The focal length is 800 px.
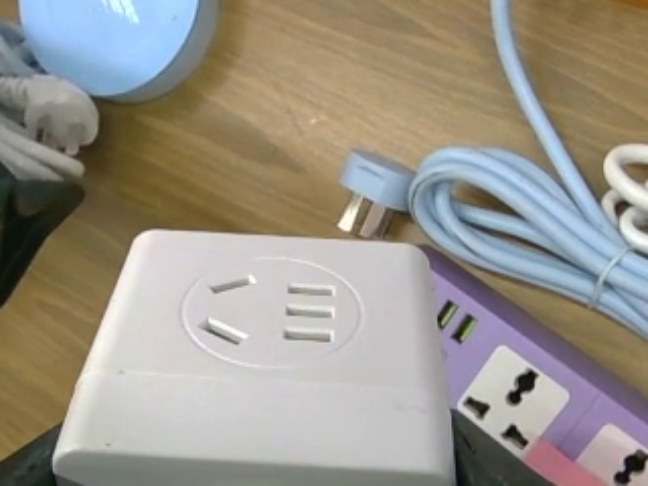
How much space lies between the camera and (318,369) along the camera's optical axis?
12.6cm

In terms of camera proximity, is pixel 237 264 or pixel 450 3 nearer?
pixel 237 264

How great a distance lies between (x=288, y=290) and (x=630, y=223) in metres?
0.213

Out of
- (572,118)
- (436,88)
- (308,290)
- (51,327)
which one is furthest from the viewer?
(51,327)

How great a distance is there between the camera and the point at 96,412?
118 millimetres

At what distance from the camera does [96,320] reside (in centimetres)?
43.3

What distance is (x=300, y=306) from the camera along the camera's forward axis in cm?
14.0

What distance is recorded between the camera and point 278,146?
401 mm

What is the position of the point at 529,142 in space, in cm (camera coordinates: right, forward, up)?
(8.9, 35.6, 4.3)

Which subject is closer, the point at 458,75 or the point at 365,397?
the point at 365,397

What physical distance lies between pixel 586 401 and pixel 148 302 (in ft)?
0.702

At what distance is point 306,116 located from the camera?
1.302ft

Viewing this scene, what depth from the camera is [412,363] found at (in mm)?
128

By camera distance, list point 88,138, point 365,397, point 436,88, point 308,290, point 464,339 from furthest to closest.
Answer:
point 88,138
point 436,88
point 464,339
point 308,290
point 365,397

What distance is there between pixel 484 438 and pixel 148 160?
1.094 feet

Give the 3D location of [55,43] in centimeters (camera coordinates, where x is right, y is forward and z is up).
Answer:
(-13.7, 41.3, 10.1)

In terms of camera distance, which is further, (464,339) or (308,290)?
(464,339)

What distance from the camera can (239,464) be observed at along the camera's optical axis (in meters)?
0.112

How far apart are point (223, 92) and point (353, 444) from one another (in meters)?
0.323

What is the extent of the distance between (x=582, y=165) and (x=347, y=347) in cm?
24.5

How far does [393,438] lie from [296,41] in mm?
314

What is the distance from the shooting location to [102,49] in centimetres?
40.6

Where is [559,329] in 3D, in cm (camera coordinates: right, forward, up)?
(10.0, 34.2, -3.7)
